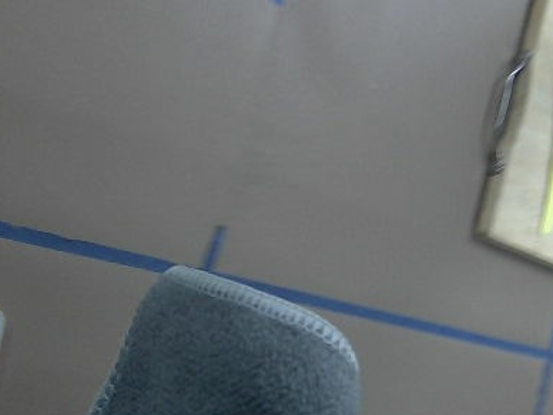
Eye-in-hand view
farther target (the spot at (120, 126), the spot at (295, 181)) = spot at (295, 181)
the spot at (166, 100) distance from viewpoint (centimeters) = 49.0
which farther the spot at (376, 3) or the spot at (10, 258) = spot at (376, 3)
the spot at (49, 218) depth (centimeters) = 44.9
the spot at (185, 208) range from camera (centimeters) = 50.1
